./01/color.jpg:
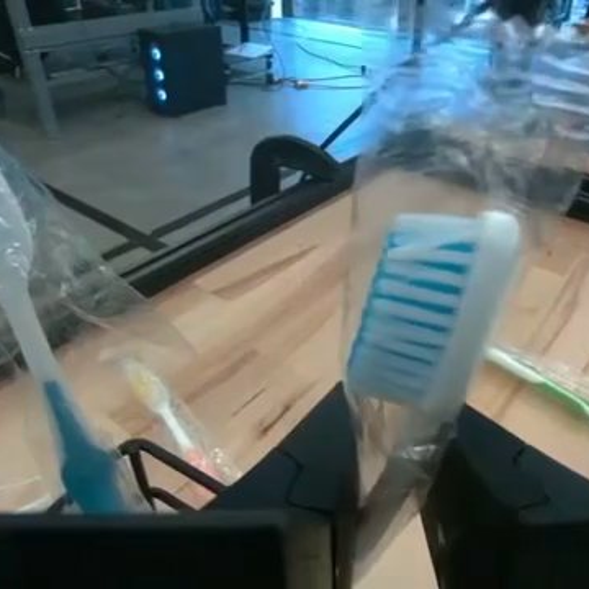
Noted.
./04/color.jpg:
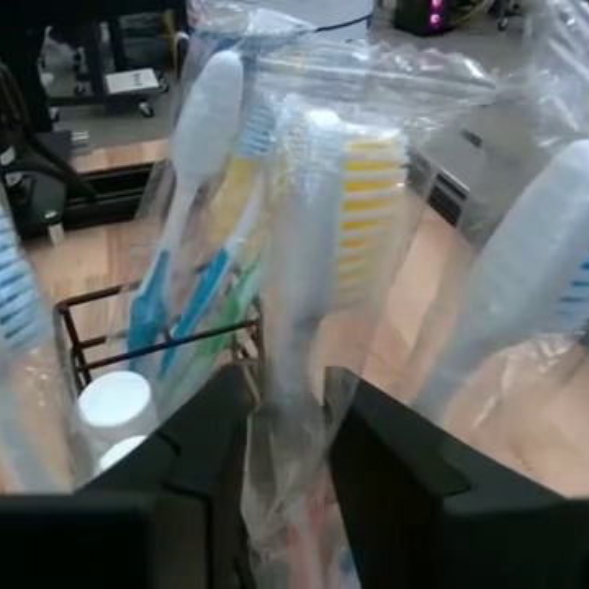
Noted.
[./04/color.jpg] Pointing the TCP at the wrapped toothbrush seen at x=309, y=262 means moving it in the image up.
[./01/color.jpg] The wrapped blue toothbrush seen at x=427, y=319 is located 3.9 cm from the end effector's fingertips.
